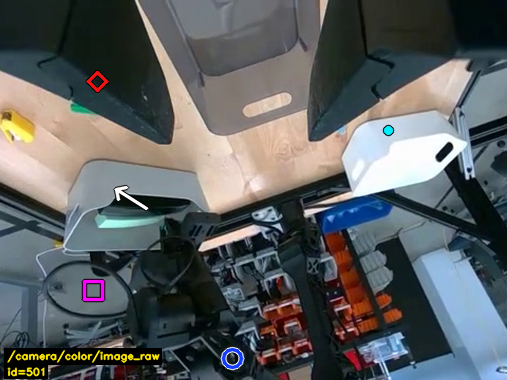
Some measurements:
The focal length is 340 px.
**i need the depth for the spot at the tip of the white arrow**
~18.9 inches.

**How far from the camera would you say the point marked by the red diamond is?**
~2.7 inches.

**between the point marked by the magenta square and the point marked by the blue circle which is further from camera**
The point marked by the magenta square.

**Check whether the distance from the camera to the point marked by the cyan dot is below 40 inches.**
Yes.

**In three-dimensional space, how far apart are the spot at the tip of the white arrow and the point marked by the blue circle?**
~10.8 inches.

